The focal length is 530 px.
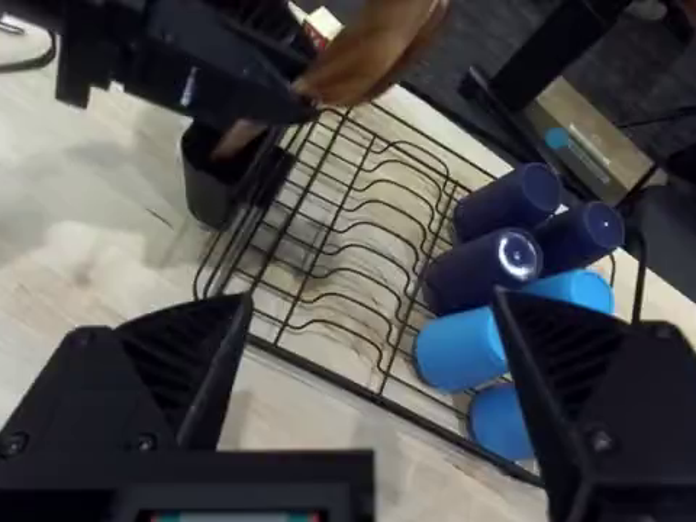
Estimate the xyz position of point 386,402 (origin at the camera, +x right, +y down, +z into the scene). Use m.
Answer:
(0.033, 0.122, 0.458)

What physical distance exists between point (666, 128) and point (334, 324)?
226.6 cm

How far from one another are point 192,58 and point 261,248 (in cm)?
29.4

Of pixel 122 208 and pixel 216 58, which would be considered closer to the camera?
pixel 216 58

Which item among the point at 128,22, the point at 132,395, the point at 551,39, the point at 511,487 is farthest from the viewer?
the point at 551,39

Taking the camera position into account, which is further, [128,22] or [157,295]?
[157,295]

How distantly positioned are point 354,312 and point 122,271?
0.216 metres

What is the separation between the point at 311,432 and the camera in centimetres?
47.9

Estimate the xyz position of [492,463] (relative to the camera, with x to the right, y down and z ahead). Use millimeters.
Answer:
(142, 199, 519)

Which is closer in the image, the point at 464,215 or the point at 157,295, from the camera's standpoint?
the point at 157,295

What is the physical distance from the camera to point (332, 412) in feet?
1.612

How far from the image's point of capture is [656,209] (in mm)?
1393

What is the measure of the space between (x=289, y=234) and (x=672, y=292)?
516mm

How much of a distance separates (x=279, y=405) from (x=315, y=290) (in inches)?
4.47

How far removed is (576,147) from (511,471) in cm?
160.4

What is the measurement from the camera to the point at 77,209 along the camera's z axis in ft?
1.558

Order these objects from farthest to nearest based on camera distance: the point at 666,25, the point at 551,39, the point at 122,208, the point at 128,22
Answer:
the point at 666,25, the point at 551,39, the point at 122,208, the point at 128,22

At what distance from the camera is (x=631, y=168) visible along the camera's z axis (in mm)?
1878

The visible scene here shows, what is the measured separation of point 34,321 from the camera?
0.437 m

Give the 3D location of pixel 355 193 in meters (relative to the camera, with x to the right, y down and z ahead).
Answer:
(0.009, -0.073, 0.576)

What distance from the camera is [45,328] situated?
1.437ft

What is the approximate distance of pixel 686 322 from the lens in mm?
678

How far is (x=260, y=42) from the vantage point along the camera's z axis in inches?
10.88
